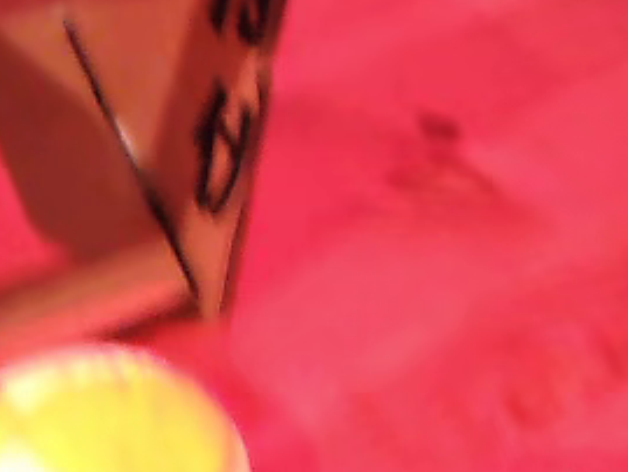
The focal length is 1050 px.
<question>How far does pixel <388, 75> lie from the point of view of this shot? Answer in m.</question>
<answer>0.369</answer>
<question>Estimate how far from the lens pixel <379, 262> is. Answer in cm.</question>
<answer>30.4</answer>
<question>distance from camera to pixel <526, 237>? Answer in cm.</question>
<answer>32.6</answer>
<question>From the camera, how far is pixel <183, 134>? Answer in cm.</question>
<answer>25.3</answer>
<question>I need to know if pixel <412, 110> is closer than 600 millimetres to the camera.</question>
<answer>Yes</answer>
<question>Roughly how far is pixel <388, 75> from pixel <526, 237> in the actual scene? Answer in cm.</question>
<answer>8.0</answer>
